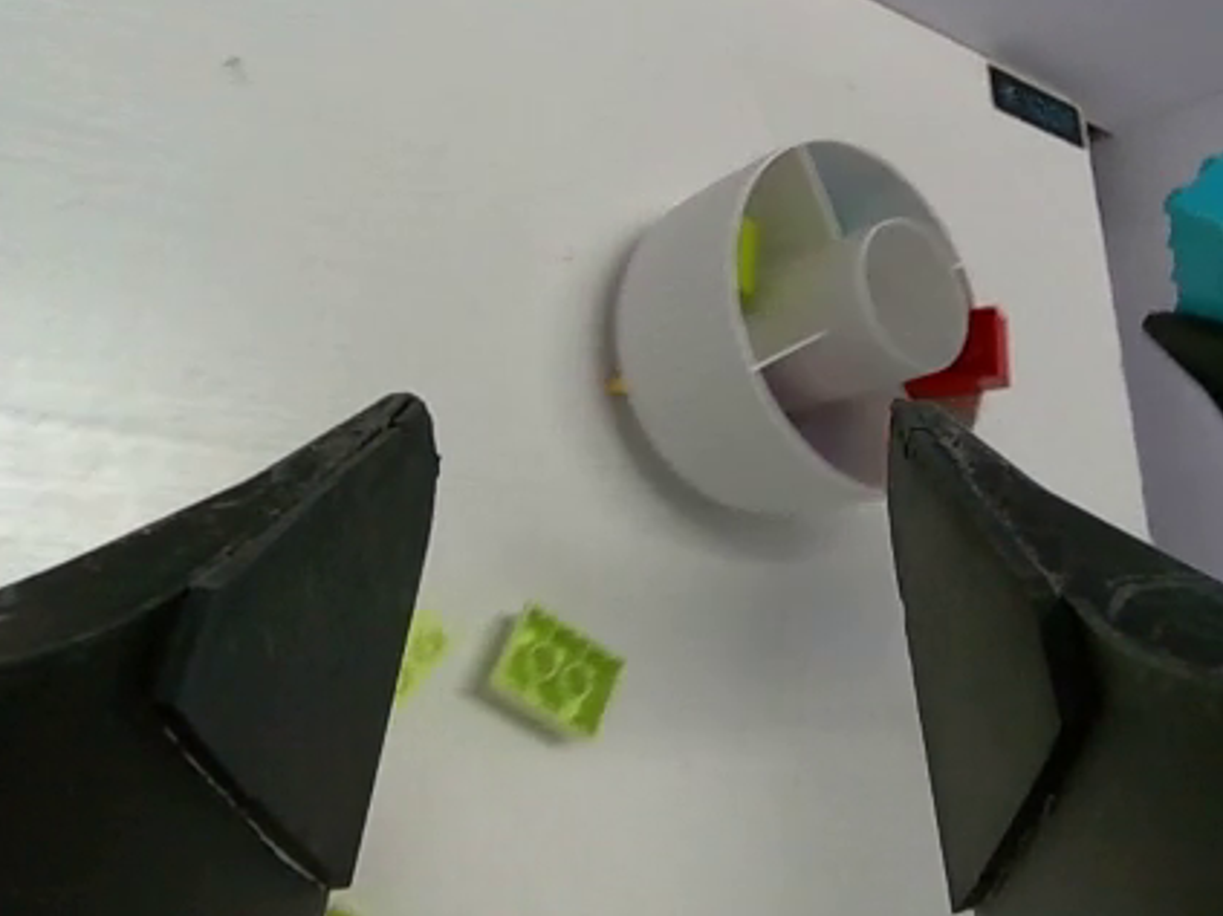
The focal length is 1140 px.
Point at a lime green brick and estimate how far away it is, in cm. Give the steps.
Location: (556, 677)
Edges: (532, 718), (578, 635)
Size in the image = √((578 − 532)² + (718 − 635)²) = 95 px
Actual size ≈ 3.4 cm
Depth = focal length × actual size / size in the image = 1140 × 3.4 / 95 = 40.8 cm
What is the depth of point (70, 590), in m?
0.08
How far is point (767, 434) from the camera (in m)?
0.42
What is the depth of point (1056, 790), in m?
0.08
